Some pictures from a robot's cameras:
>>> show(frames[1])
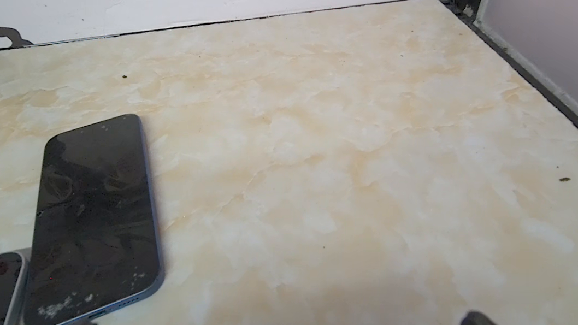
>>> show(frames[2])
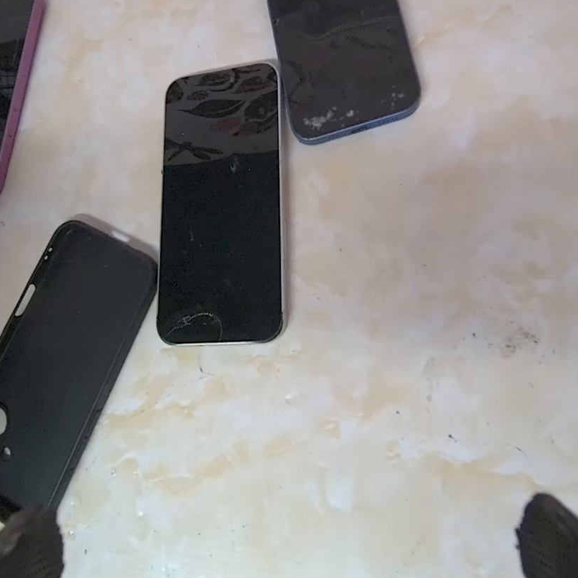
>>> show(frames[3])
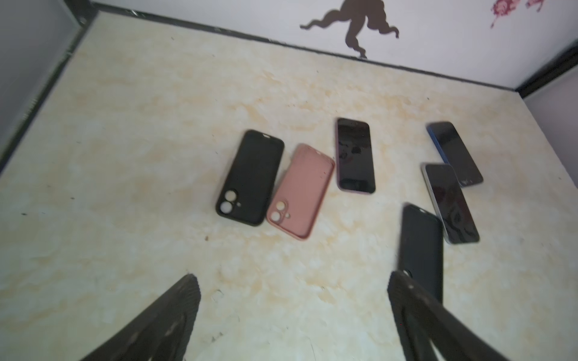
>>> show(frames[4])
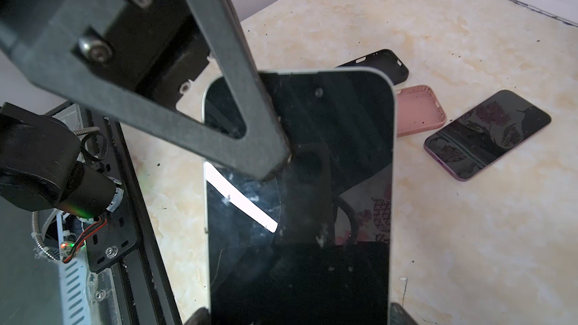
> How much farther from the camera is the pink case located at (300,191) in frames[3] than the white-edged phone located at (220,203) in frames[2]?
7.7 centimetres
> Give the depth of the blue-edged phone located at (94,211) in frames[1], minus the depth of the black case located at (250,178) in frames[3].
-9.4 centimetres
